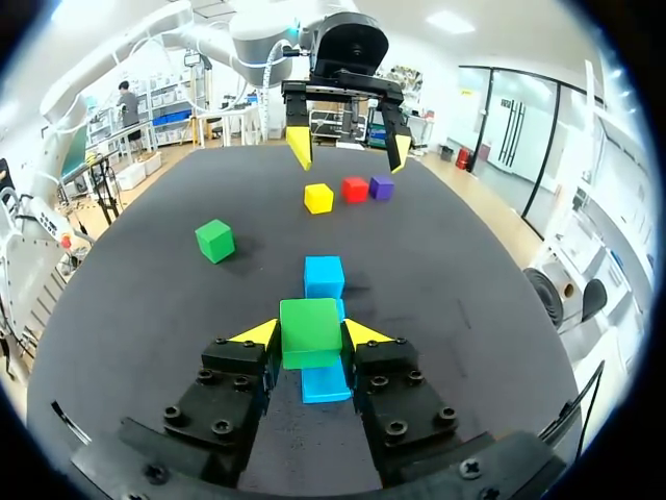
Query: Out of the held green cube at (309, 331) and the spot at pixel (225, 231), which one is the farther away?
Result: spot at pixel (225, 231)
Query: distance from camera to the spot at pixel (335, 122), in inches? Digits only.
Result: 129.3
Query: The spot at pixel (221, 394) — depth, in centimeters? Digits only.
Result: 5.3
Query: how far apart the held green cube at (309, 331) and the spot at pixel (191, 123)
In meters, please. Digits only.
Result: 4.591
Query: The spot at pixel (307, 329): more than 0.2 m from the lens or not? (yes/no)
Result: no
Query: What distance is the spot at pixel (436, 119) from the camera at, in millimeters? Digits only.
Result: 3744
